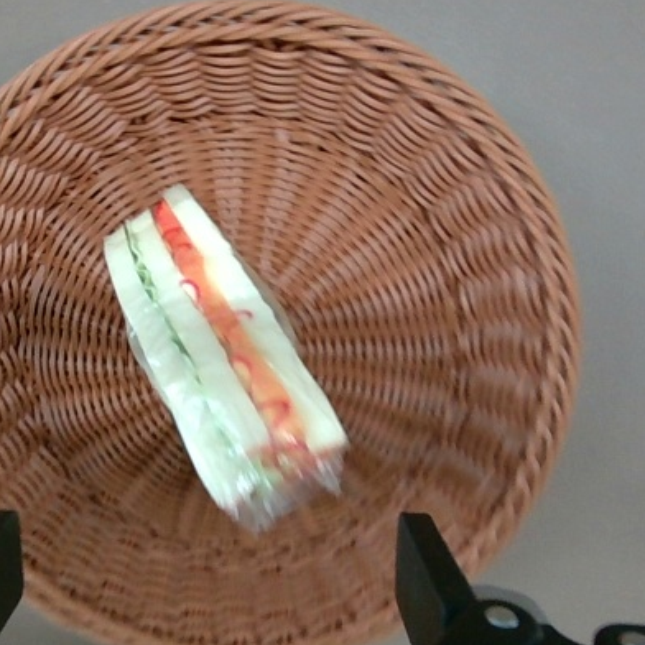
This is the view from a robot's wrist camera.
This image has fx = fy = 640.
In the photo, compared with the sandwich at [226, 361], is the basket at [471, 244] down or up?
up
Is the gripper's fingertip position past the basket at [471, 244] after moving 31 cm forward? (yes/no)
yes
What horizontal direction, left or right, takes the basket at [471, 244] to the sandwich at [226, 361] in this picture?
left
